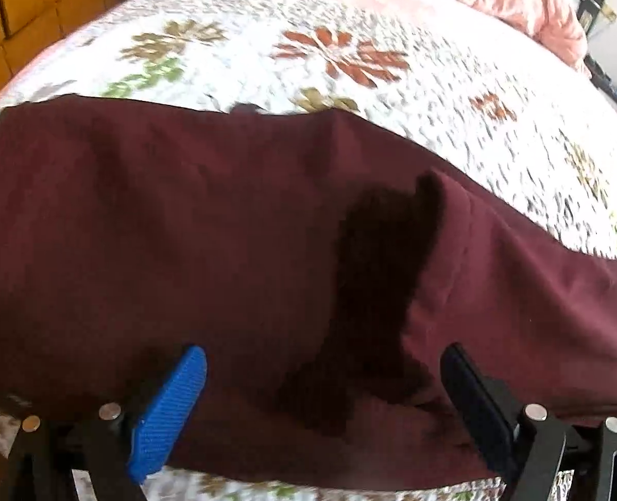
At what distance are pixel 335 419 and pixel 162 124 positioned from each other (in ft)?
0.68

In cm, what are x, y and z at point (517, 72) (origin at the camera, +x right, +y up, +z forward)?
(42.9, 38.1, 47.7)

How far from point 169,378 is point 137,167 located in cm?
13.7

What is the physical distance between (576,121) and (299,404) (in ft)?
2.36

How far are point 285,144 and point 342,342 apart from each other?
0.420 feet

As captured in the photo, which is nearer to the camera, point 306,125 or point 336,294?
point 336,294

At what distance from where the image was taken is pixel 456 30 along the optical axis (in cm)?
53.4

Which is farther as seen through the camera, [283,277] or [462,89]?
[462,89]

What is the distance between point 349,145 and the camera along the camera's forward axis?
7.93 inches

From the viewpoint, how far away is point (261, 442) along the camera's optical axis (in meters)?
0.12

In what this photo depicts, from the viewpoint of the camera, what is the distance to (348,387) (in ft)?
0.46

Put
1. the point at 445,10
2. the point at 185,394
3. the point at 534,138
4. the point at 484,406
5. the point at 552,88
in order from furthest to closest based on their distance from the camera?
the point at 445,10, the point at 552,88, the point at 534,138, the point at 185,394, the point at 484,406

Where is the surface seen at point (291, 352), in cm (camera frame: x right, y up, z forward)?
(-0.8, -4.9, 14.6)

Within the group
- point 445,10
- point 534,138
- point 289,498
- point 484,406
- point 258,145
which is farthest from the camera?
point 445,10

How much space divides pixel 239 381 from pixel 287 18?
46.6cm

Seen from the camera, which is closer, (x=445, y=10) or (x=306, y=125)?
(x=306, y=125)

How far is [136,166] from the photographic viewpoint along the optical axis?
16.9cm

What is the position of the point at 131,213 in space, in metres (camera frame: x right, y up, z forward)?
(-0.100, 0.022, 0.159)

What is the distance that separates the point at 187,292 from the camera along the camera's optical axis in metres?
0.15

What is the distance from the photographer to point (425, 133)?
10.64 inches

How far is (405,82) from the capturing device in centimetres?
31.9

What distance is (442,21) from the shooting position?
55.5cm

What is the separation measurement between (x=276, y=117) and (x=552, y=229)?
27.4 centimetres
